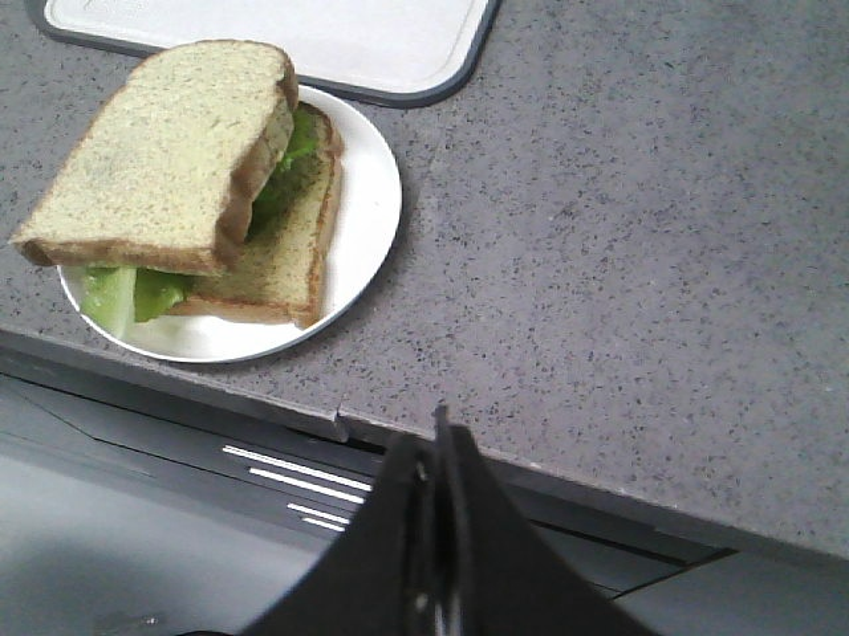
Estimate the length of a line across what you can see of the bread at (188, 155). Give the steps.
Real size ~ 14.0 cm
Opposite edges: (112, 264), (266, 44)
Size in pixels = sqrt((266 - 112)**2 + (264 - 44)**2) = 269 px
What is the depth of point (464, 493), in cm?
8.9
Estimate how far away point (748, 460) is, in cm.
29.4
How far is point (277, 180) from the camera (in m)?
0.359
